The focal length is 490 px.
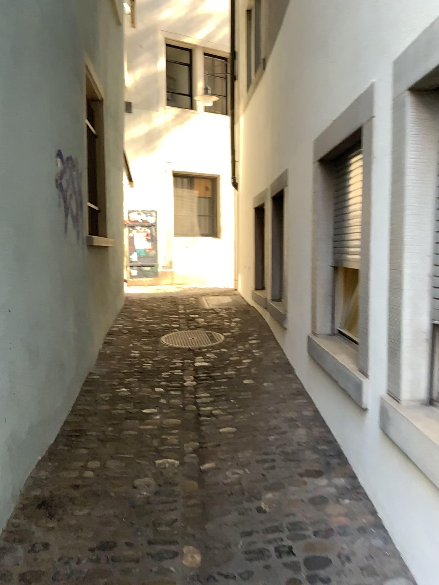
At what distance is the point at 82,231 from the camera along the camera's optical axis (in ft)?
13.3

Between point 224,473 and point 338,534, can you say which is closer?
point 338,534

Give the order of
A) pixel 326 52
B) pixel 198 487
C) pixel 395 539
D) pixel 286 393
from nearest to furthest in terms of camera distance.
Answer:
pixel 395 539
pixel 198 487
pixel 326 52
pixel 286 393

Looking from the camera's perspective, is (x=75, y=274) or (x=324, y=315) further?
(x=75, y=274)

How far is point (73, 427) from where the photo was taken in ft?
9.82

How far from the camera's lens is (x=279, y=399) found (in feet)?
11.3

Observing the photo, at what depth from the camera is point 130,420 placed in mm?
3127

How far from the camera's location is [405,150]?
1808mm

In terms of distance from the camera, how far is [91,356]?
438cm

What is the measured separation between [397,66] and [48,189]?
202 cm

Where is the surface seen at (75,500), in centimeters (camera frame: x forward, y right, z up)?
(225, -67, -97)

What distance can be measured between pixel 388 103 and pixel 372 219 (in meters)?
0.47

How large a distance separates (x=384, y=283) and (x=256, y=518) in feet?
3.79

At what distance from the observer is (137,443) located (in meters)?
2.83

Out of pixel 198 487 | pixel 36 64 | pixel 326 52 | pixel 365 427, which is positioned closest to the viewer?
pixel 365 427

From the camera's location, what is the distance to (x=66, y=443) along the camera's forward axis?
2785mm

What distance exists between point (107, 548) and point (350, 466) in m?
1.25

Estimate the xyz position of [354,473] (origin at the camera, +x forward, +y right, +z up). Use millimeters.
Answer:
(2428, 665, -906)

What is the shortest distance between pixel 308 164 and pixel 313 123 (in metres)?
0.27

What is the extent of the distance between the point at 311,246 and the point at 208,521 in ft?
6.39

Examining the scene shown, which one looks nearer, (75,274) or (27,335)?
(27,335)

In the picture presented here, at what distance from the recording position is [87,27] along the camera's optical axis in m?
4.55

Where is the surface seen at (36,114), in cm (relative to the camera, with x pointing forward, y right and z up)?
(259, -97, 93)
